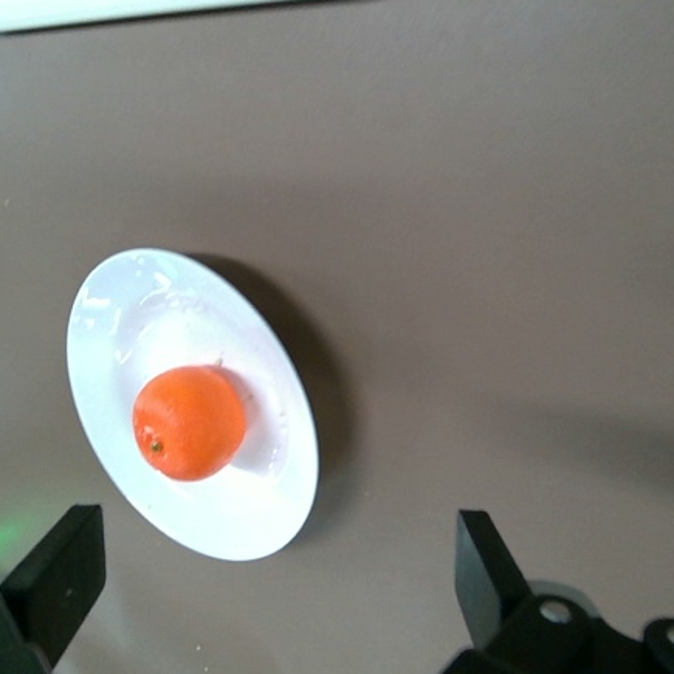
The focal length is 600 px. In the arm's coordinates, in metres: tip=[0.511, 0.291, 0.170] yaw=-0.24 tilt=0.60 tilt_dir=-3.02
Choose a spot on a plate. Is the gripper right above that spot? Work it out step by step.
Plate: pixel (154, 310)
Where the gripper would land: (487, 328)
Gap right in the picture ≈ -0.231 m
Gap up in the picture ≈ -0.026 m (as if seen from straight overhead; perspective puts the point's pixel above the landing spot)
Picture right, in the arm's axes = (cos(yaw), sin(yaw)) = (cos(-0.24), sin(-0.24)) = (0.971, -0.238)
Picture up, in the arm's axes = (-sin(yaw), cos(yaw)) = (0.238, 0.971)
Move = gap right × picture right + gap up × picture up = -0.231 × (0.971, -0.238) + (-0.026) × (0.238, 0.971) = (-0.230, 0.030) m
Target = tip + move = (0.511, 0.291) + (-0.230, 0.030) = (0.281, 0.321) m
Distance to move = √((-0.230)² + 0.030²) = 0.232 m
Lined up (within 0.02 m)? 0.232 ≥ 0.02, so no
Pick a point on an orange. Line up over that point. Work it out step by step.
Orange: pixel (188, 417)
Where the gripper would land: (487, 328)
Gap right in the picture ≈ -0.164 m
Gap up in the picture ≈ -0.072 m
Picture right, in the arm's axes = (cos(yaw), sin(yaw)) = (cos(-0.24), sin(-0.24)) = (0.971, -0.238)
Picture up, in the arm's axes = (-sin(yaw), cos(yaw)) = (0.238, 0.971)
Move = gap right × picture right + gap up × picture up = -0.164 × (0.971, -0.238) + (-0.072) × (0.238, 0.971) = (-0.176, -0.031) m
Target = tip + move = (0.511, 0.291) + (-0.176, -0.031) = (0.335, 0.260) m
Distance to move = √((-0.176)² + (-0.031)²) = 0.179 m
Lined up already (within 0.02 m)? 0.179 ≥ 0.02, so no
